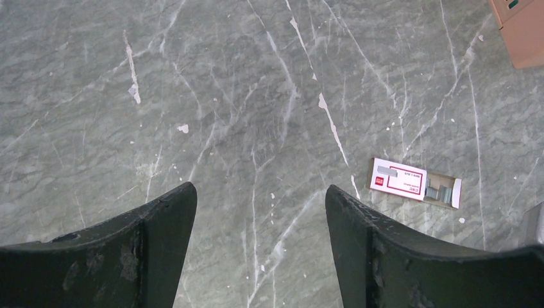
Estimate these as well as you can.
<question>Depth estimate for the box at (x=401, y=179), please.</question>
<answer>334 millimetres</answer>
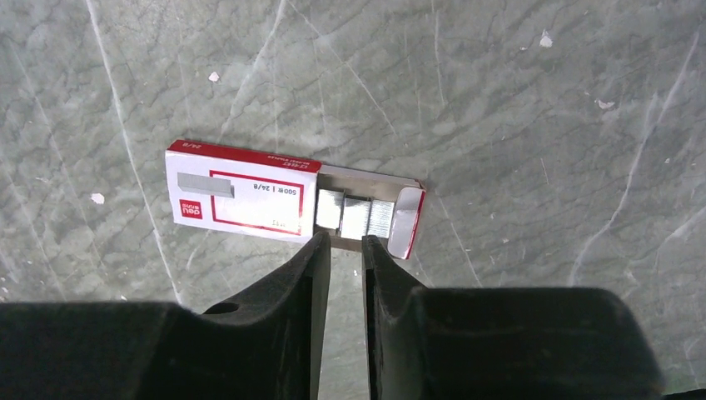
<question>Depth estimate for the box at (x=273, y=196), please.</question>
<answer>162 millimetres</answer>
